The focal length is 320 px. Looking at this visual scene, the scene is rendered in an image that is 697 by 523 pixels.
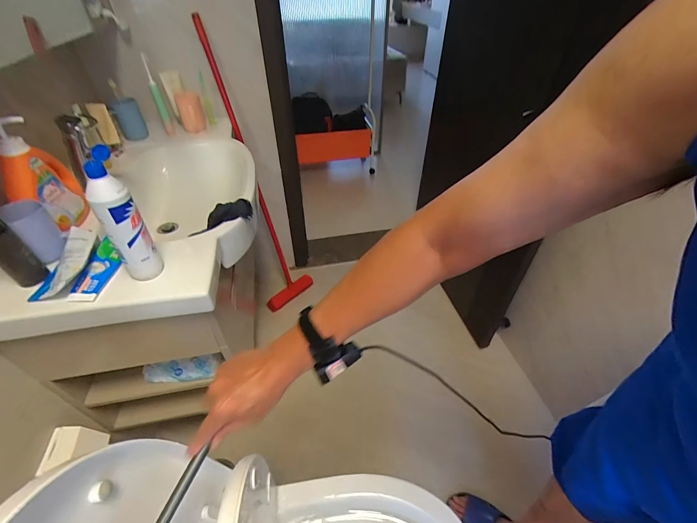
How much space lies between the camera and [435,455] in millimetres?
1073

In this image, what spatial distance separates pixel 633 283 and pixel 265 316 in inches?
55.07

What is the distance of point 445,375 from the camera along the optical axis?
4.391 feet

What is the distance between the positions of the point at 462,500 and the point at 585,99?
3.831ft

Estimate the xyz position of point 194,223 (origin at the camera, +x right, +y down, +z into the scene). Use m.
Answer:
(-0.548, -0.135, 1.152)

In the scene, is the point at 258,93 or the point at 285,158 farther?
the point at 285,158

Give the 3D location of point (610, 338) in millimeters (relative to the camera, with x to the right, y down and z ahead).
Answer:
(871, 255, 1074)

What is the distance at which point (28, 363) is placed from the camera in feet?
2.152

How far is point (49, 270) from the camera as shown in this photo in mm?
634

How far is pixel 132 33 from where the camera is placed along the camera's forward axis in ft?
3.309

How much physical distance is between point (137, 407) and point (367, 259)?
0.881 metres

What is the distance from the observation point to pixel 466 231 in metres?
0.319

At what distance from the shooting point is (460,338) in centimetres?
139.2

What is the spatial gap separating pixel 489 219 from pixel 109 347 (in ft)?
2.530

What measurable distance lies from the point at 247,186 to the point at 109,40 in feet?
1.895

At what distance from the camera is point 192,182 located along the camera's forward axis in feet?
3.582

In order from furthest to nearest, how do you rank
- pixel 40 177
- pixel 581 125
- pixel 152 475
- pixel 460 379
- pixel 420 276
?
pixel 460 379 → pixel 40 177 → pixel 152 475 → pixel 420 276 → pixel 581 125

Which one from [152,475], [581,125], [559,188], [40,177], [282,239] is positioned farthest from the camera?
[282,239]

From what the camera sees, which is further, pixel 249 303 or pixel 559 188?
pixel 249 303

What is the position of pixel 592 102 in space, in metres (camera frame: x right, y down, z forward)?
(0.169, -0.110, 0.224)

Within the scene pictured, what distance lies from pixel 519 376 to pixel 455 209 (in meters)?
1.228

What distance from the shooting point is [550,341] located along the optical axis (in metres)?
1.170

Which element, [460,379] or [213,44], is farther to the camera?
[460,379]
